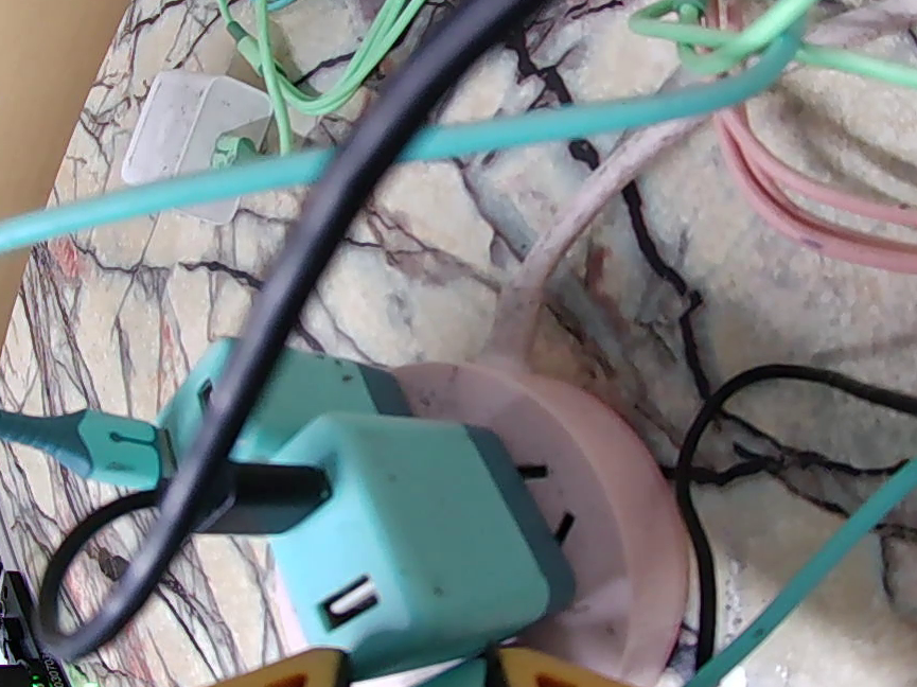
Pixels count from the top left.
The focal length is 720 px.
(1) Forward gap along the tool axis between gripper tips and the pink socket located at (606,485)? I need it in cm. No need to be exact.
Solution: 3 cm
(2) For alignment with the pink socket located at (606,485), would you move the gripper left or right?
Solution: right
